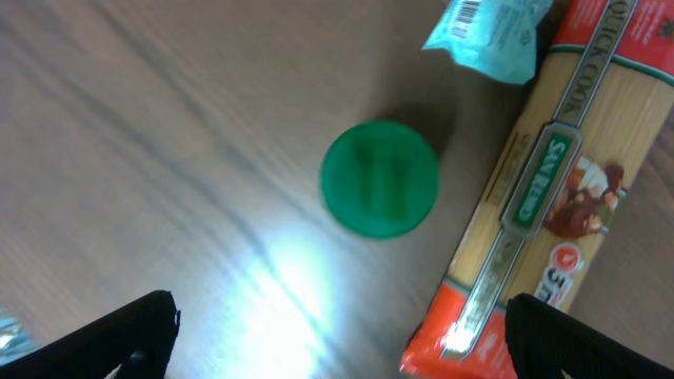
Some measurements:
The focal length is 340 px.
Pixel (450,167) has a depth from the camera of 10.3 in.
Comparing how far pixel (59,205) and pixel (580,44) are from the camera, the nearer is pixel (580,44).
Along the camera's viewing axis, pixel (181,52) is 11.0 in out.
Measured from the camera, the farther of pixel (350,316) and pixel (519,57) is pixel (350,316).
